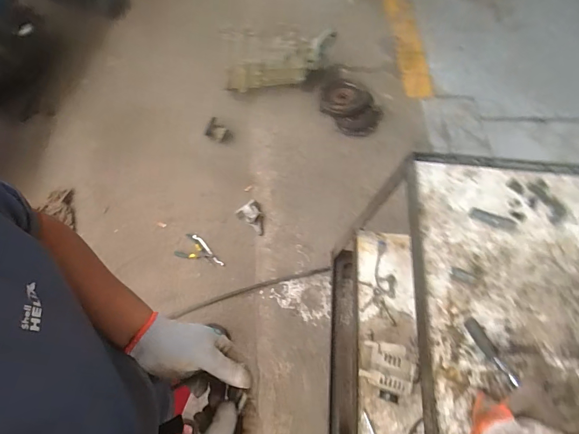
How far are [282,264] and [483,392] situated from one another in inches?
38.09

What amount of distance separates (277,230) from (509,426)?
1109mm

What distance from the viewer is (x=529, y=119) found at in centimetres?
187.3

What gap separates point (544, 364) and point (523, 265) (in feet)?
0.552

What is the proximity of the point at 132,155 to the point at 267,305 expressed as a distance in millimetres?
1049

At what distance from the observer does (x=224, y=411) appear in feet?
1.392

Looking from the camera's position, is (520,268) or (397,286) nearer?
(520,268)

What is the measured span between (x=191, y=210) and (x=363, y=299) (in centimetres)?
88.5

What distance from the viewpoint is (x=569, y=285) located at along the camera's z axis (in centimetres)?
70.5

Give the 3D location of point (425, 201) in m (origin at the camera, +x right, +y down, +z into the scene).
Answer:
(0.260, -0.031, 0.726)

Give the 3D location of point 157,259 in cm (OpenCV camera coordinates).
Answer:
(-58.1, 18.5, 152.0)

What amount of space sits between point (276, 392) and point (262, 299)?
0.344 meters

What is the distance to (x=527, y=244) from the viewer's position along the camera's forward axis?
2.364ft

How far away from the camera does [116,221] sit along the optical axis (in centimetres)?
157.1

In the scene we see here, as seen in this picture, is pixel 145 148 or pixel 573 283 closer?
pixel 573 283

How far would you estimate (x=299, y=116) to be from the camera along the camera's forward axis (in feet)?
5.650

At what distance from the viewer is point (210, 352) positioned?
42.6cm

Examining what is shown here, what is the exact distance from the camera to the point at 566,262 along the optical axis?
0.719m

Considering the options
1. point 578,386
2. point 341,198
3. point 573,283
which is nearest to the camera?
point 578,386

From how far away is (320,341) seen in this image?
139.5 centimetres

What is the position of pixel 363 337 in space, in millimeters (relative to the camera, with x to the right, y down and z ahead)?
(205, 341, 1040)

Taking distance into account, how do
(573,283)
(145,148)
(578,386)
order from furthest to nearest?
(145,148) > (573,283) > (578,386)

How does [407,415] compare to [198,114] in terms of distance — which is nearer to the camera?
[407,415]
